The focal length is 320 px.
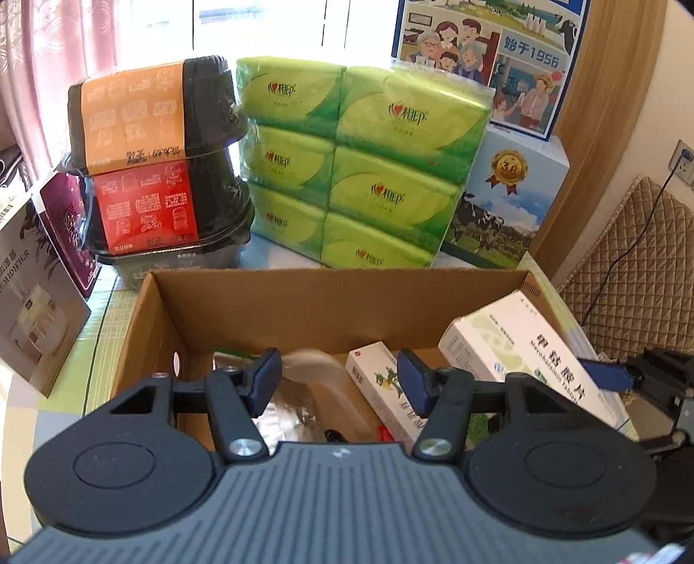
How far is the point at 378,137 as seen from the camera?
10.73 inches

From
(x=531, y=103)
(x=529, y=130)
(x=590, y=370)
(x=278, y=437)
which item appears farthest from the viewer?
(x=529, y=130)

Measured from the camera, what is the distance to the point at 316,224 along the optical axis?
0.374 metres

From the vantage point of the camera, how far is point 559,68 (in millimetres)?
256

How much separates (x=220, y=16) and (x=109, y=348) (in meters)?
1.297

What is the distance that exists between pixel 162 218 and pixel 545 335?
0.330m

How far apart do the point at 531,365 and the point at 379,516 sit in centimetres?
15.2

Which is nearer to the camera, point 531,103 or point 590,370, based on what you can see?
point 590,370

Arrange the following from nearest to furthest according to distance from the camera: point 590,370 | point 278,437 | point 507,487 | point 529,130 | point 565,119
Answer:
1. point 507,487
2. point 590,370
3. point 278,437
4. point 529,130
5. point 565,119

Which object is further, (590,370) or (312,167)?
(312,167)

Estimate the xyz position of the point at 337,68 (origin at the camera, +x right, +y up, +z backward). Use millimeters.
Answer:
(-3, 184, -246)

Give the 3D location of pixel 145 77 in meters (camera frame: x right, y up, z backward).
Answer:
(-0.160, 0.163, -0.192)

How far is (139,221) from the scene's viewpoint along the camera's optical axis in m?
0.265

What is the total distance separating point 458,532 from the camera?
0.037m

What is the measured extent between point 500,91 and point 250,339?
1.269 ft

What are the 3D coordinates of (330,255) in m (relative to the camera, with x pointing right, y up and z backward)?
(-0.012, 0.024, -0.393)

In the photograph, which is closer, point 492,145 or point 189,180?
point 189,180

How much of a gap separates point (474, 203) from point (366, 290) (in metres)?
0.229

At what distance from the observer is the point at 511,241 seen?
39.4cm

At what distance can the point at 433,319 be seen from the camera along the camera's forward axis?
0.298 metres

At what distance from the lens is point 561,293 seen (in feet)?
2.547

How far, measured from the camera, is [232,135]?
0.262 meters

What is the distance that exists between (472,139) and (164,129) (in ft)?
0.844
